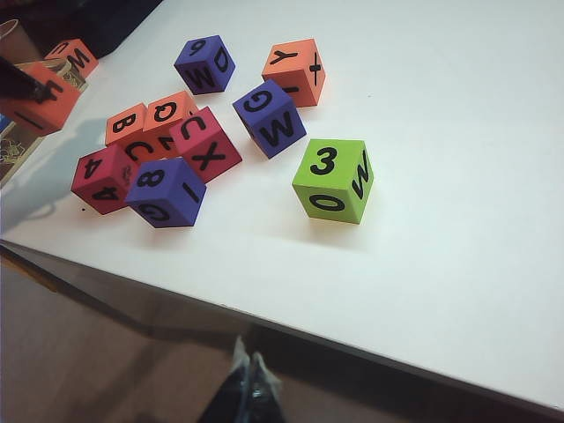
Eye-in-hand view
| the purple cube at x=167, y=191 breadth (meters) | 0.067 |
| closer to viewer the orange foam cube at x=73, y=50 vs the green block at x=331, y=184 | green block |
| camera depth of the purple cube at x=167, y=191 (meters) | 0.378 |
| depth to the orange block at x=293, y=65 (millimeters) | 424 |
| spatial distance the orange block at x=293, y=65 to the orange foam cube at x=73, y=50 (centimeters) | 46.4 |
